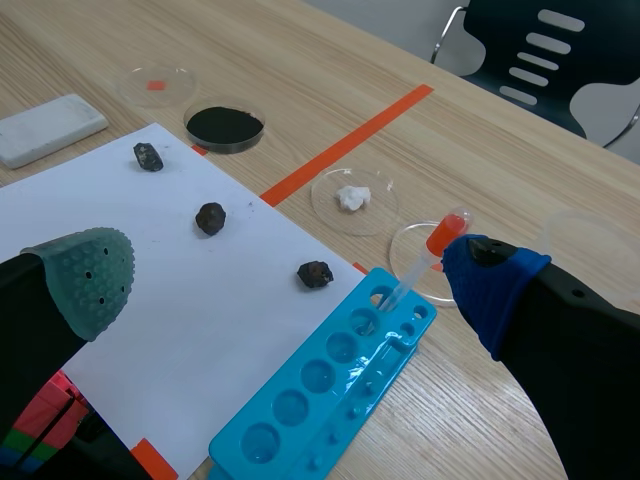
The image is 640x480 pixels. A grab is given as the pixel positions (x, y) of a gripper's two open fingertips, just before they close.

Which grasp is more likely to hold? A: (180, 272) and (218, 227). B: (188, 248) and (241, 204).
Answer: B

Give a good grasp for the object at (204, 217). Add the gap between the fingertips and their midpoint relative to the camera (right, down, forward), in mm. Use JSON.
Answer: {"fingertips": [[184, 226], [237, 219]], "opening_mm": 46, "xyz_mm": [-103, -14, 352]}

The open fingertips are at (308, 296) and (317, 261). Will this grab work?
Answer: Yes

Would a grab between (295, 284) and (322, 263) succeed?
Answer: Yes

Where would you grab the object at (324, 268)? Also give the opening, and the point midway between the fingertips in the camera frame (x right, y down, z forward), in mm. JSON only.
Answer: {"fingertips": [[296, 292], [330, 264]], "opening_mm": 41, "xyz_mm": [-10, 34, 330]}

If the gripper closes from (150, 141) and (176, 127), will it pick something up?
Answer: No

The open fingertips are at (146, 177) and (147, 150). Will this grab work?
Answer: Yes

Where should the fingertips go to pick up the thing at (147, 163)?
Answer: [[122, 160], [175, 163]]

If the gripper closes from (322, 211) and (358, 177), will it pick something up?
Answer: No

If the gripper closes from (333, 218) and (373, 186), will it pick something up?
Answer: Yes

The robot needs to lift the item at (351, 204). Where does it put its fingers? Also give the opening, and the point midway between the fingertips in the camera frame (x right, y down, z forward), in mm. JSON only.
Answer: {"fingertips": [[333, 218], [370, 184]], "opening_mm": 65, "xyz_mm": [26, -37, 393]}

